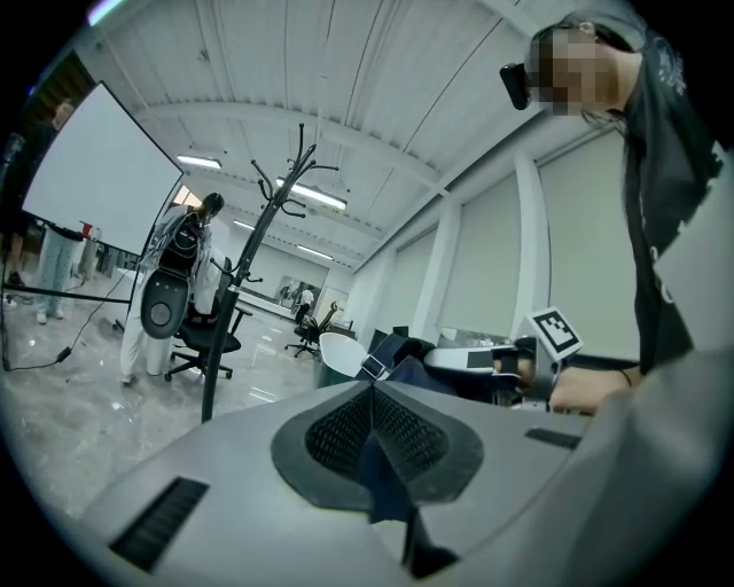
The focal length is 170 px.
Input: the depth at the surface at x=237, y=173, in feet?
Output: 9.2 feet
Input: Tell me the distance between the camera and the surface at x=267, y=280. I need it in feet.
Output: 15.7 feet
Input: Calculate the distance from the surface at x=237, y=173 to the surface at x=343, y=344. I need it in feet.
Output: 13.8 feet
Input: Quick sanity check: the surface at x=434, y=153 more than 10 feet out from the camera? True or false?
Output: False
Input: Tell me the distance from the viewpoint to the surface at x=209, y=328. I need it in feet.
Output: 4.4 feet
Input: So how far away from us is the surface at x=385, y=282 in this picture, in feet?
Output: 11.5 feet
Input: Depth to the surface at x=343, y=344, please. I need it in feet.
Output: 8.2 feet
